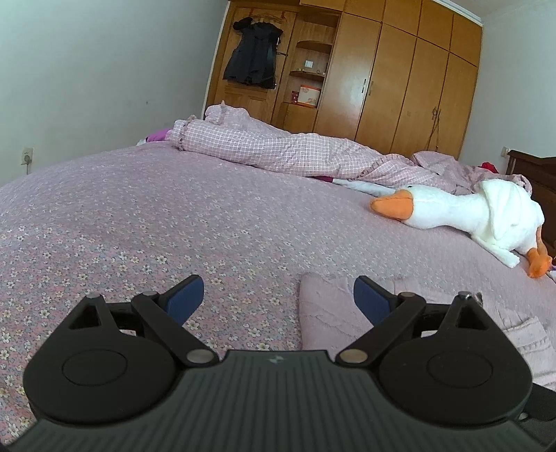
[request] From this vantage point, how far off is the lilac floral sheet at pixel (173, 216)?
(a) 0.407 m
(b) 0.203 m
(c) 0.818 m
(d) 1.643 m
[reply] (a)
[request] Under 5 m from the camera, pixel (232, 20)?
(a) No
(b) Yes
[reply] (b)
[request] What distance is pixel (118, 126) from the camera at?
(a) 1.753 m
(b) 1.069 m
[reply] (a)
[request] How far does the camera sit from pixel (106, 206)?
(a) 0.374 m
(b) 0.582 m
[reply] (a)
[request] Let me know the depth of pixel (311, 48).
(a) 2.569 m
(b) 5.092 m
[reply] (a)
